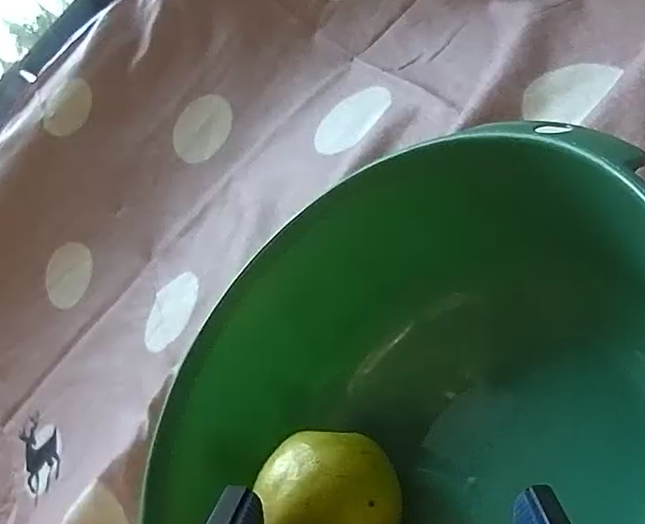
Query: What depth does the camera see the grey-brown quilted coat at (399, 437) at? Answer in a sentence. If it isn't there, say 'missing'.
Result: missing
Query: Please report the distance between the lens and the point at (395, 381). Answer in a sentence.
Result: The point at (395, 381) lies at roughly 0.240 m from the camera.
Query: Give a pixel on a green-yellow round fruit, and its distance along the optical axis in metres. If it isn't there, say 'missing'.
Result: (329, 515), 0.189 m
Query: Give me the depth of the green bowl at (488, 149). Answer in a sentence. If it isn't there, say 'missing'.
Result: From the lens, the green bowl at (488, 149) is about 0.181 m away.
